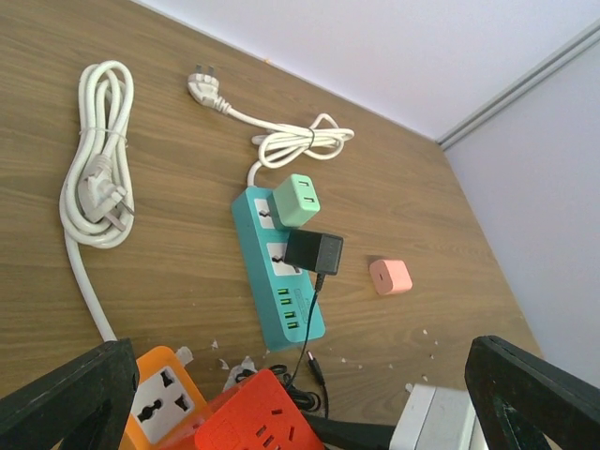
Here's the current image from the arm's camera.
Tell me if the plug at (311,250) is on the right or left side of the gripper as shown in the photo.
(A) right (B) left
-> A
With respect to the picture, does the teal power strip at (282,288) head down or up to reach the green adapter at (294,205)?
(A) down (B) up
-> B
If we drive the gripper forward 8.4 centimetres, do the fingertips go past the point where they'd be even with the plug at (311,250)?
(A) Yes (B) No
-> B
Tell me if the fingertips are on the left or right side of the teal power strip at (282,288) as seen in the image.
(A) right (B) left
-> A
